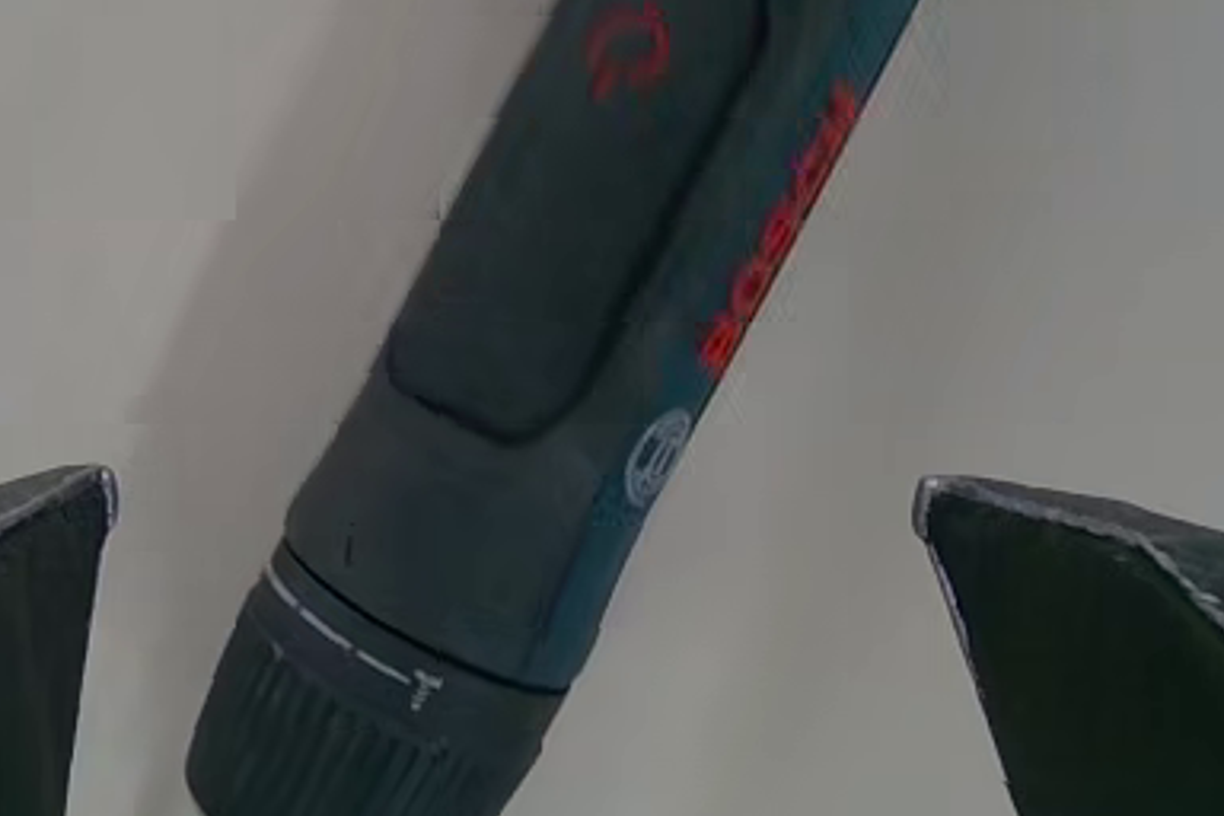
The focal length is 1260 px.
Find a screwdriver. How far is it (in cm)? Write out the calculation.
Position in the image: (415, 635)
Opposite edges: (447, 218), (731, 362)
Span in the image = sqrt((731 - 447)**2 + (362 - 218)**2) = 318 px
Real span ~ 3.3 cm
Distance from the camera = focal length * real span / span in the image = 1260 * 3.3 / 318 = 13.1 cm
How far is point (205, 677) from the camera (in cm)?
16.1
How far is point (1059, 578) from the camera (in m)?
0.085
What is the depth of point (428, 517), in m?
0.128
